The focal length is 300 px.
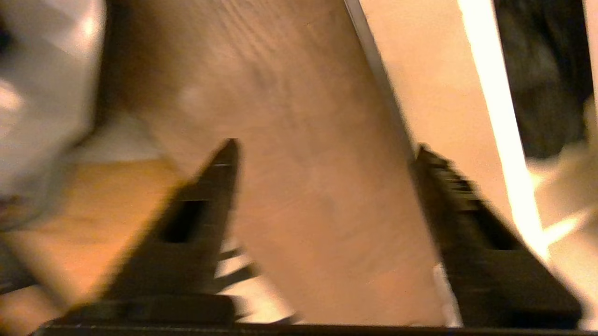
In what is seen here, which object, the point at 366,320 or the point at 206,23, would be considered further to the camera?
the point at 366,320

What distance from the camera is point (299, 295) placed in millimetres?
752

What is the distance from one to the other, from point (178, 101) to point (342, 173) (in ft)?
1.216

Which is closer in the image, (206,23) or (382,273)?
(206,23)

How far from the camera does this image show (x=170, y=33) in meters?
0.542

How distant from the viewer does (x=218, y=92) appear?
0.587 metres

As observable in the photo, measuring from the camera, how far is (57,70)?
12.62 inches

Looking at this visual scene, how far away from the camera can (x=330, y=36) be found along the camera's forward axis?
0.588 m

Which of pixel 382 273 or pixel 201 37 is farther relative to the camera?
pixel 382 273

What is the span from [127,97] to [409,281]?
2.568 ft

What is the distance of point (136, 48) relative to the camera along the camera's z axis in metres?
0.535

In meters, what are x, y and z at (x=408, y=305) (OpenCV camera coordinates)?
(0.293, 0.376, 0.818)

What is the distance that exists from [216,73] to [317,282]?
1.757 feet

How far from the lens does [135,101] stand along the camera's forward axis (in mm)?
565

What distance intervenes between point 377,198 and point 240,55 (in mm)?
431

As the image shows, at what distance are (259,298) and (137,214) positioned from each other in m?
0.345

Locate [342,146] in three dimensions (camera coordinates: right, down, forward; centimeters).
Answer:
(9.0, -4.7, 65.6)

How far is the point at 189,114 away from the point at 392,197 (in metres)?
0.483

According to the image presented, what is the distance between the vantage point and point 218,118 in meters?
0.600

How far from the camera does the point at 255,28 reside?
565 millimetres

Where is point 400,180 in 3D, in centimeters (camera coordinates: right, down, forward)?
(23.1, 2.8, 69.9)
